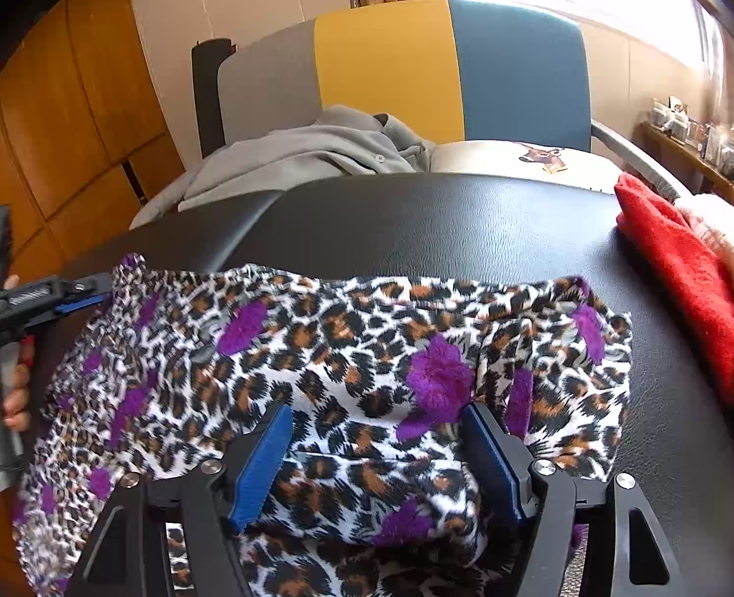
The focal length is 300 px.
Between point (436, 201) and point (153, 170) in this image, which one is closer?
point (436, 201)

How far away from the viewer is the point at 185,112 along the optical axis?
98.0cm

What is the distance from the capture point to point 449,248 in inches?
10.60

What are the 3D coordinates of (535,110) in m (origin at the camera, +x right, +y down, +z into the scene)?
(0.498, -0.576, 0.671)

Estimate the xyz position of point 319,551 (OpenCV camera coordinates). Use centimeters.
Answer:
(-1.9, 9.8, 8.6)

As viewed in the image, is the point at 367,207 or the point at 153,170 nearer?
the point at 367,207

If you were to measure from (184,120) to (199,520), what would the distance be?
1520 millimetres

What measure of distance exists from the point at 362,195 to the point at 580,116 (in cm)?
84.2

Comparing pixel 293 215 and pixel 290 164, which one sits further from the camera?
pixel 290 164

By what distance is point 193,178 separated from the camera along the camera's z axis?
732 mm

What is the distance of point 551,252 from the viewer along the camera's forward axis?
24.6cm

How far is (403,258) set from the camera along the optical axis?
268mm

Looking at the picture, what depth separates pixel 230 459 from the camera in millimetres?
73

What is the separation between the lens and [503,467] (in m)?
0.071

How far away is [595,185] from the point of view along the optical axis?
490 millimetres

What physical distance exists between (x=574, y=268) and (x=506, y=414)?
0.641 feet

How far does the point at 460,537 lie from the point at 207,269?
1.134 feet

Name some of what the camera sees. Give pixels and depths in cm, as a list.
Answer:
- black padded bench (451,217): 30.6 cm
